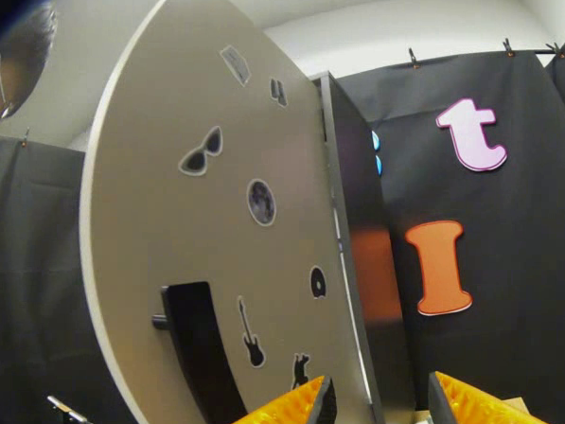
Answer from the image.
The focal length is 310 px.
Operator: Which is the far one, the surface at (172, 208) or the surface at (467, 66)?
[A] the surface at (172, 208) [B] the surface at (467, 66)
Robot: B
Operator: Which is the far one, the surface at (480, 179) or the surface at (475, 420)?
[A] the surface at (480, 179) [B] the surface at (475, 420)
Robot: A
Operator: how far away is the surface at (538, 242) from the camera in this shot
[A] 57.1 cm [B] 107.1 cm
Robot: A
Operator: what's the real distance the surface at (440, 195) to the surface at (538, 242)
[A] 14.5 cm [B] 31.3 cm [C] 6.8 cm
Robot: B
